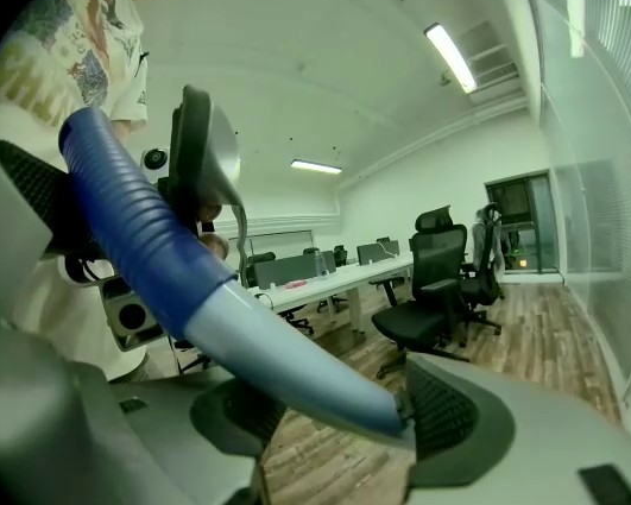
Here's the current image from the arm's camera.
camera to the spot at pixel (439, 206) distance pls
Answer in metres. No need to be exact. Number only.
3.09

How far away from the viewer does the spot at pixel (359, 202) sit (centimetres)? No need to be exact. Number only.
484

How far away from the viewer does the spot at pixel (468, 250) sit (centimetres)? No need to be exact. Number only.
243

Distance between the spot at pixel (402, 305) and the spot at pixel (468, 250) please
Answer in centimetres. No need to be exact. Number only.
229

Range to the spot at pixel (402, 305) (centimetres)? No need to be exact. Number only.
130

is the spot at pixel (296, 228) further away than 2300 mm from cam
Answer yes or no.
yes

